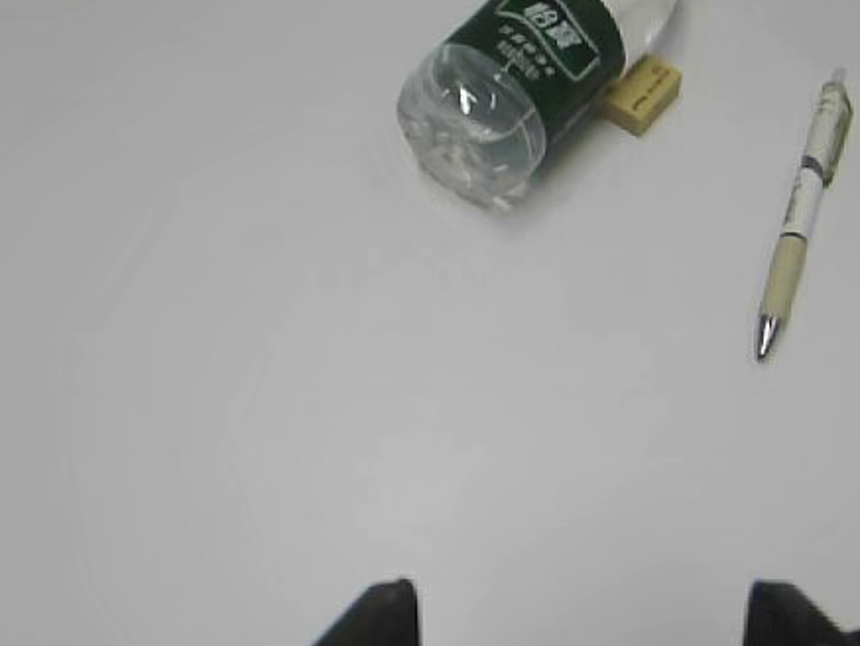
Query: What's the overall length of the yellow eraser located at (646, 91)?
Result: Around 1.4 inches.
Query: Grasp planning: width of the yellow eraser located at (646, 91)?
Result: Around 0.8 inches.
